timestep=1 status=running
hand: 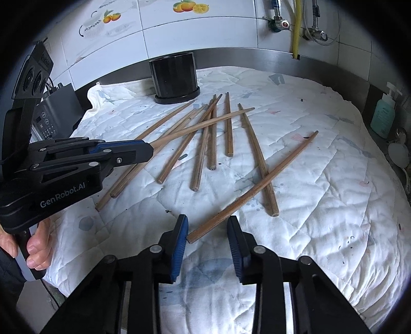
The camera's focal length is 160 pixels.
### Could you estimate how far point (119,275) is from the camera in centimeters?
Roughly 6.1 cm.

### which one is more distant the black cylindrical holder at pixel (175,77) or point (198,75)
The more distant is point (198,75).

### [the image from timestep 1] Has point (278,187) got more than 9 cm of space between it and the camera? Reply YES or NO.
YES.

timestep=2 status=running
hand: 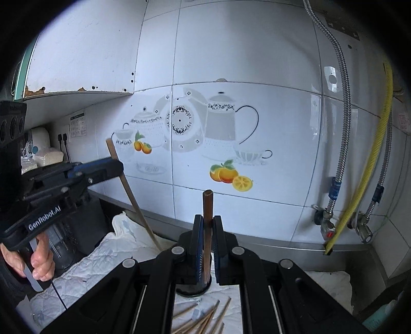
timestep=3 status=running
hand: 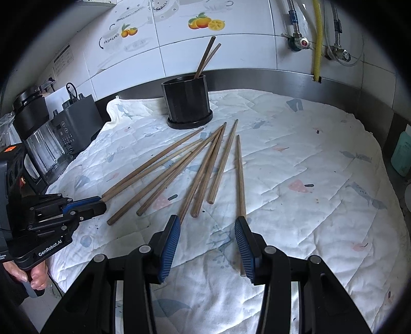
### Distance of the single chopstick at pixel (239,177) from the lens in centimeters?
Roughly 20.7 cm.

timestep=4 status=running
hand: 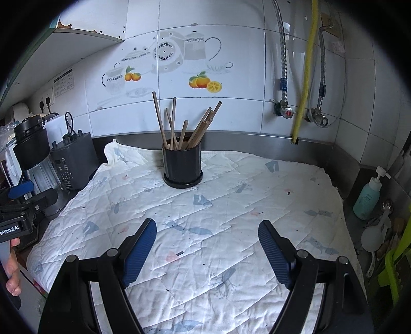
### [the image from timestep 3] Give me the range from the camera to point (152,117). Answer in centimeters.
44.8 cm.

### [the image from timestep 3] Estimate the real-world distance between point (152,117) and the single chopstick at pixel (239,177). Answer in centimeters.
Best guess: 37.5 cm.

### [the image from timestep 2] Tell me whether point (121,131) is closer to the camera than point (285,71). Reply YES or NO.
NO.

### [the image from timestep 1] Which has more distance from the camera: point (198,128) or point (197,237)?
Point (198,128) is the more distant one.

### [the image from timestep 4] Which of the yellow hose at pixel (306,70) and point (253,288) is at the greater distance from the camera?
the yellow hose at pixel (306,70)

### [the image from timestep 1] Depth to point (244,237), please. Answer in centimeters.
8.9 cm from the camera.

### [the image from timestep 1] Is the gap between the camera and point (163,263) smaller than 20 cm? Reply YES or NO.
YES.

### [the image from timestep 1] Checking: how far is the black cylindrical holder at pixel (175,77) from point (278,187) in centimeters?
~29.8 cm

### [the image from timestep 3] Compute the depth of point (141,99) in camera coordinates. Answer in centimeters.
The depth is 44.0 cm.

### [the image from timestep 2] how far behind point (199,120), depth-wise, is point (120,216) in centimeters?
It's 13.6 cm farther away.

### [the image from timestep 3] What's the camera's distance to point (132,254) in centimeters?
Depth: 7.0 cm.

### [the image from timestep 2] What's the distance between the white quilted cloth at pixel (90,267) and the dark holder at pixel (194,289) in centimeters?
Roughly 33.1 cm.

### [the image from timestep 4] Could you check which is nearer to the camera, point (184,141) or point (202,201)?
Point (202,201), by the look of it.

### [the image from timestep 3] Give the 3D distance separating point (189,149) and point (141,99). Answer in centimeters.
That's roughly 32.0 cm.

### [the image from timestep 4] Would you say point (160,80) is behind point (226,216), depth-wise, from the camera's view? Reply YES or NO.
YES.

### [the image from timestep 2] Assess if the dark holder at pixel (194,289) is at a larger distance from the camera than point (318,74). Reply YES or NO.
YES.

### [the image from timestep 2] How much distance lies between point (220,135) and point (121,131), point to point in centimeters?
Approximately 29.8 cm.

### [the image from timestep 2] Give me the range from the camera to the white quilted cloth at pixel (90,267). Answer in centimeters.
The white quilted cloth at pixel (90,267) sits about 32.7 cm away.

